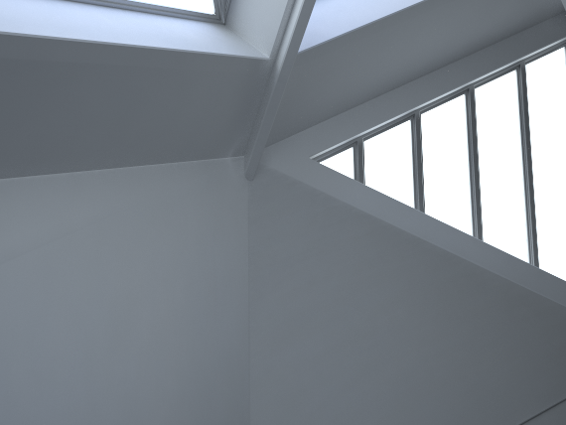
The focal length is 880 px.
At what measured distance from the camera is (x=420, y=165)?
17614 mm

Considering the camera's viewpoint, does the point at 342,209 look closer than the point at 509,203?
Yes

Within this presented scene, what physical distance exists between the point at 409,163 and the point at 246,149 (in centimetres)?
380

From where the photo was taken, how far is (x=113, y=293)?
11.8 metres

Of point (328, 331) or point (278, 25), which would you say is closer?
point (278, 25)

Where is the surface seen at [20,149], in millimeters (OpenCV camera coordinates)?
(-3135, -754, 10427)

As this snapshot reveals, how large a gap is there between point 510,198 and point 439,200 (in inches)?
66.1

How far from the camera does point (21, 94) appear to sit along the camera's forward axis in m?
9.82

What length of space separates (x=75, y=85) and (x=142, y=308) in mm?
3442

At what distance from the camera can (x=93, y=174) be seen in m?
12.0

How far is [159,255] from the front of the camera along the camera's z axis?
1290cm

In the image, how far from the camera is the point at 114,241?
1197cm

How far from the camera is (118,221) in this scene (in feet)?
39.7

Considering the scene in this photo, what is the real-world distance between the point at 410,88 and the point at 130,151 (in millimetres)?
6875

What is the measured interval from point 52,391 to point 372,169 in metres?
8.77

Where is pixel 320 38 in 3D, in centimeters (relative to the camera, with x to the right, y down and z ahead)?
(61, -287, 1480)

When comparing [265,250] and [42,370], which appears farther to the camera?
[265,250]

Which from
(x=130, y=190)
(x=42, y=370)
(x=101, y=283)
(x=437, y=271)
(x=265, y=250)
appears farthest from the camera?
(x=437, y=271)

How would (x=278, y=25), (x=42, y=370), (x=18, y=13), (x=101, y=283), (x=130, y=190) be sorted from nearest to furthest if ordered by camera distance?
(x=18, y=13)
(x=42, y=370)
(x=101, y=283)
(x=130, y=190)
(x=278, y=25)

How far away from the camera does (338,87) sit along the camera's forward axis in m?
16.0

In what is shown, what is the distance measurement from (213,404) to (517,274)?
22.5ft

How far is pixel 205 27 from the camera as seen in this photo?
13557 mm

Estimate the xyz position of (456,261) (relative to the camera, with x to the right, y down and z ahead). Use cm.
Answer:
(327, 94, 1682)
